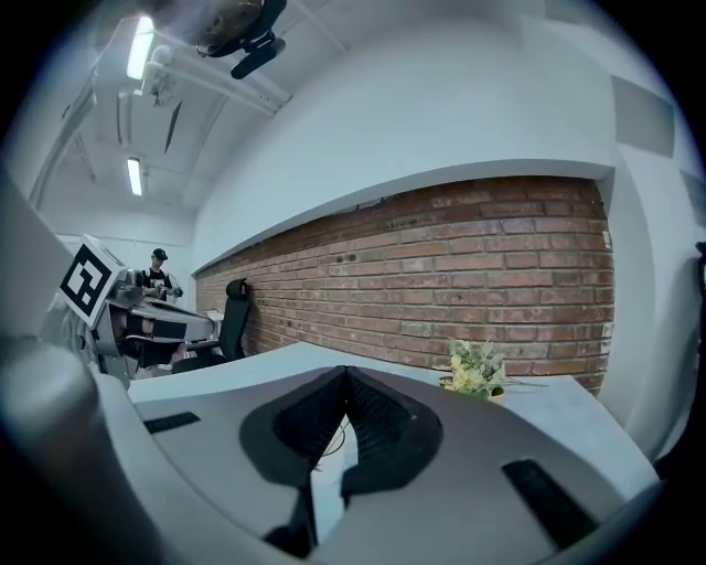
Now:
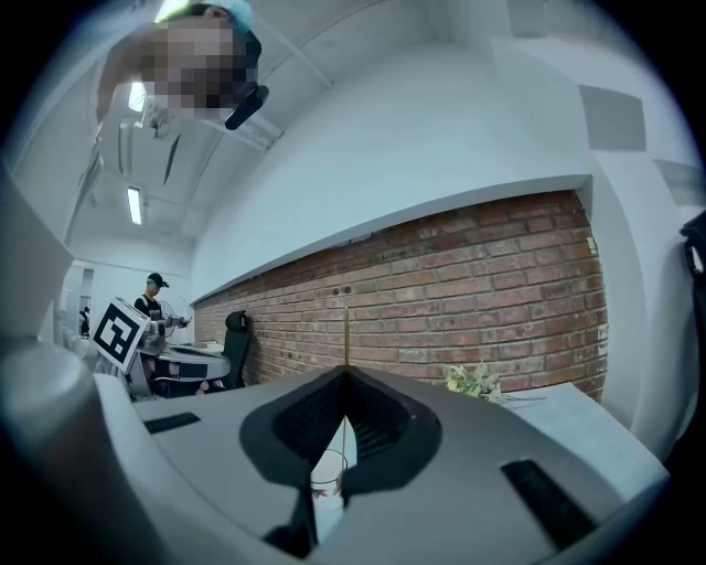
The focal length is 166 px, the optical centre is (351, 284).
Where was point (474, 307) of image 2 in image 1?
[484, 283]
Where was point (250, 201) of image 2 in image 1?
[254, 166]
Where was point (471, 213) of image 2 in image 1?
[488, 186]
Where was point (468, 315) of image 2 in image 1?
[476, 291]
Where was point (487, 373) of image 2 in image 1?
[491, 353]
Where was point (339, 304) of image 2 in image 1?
[342, 272]
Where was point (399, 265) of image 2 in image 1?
[409, 234]
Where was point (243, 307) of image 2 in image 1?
[244, 275]
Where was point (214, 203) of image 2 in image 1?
[217, 171]
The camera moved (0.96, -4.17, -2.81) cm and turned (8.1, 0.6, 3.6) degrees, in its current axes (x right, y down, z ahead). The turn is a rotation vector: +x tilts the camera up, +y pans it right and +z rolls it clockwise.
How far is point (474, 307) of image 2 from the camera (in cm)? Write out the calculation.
Match in image 1: (484, 283)
Lens distortion: too large to triangulate
Depth by eye ≈ 49.3 cm
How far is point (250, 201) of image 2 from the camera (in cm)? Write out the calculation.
Match in image 1: (254, 166)
Lens distortion: too large to triangulate
Depth by eye ≈ 129.6 cm
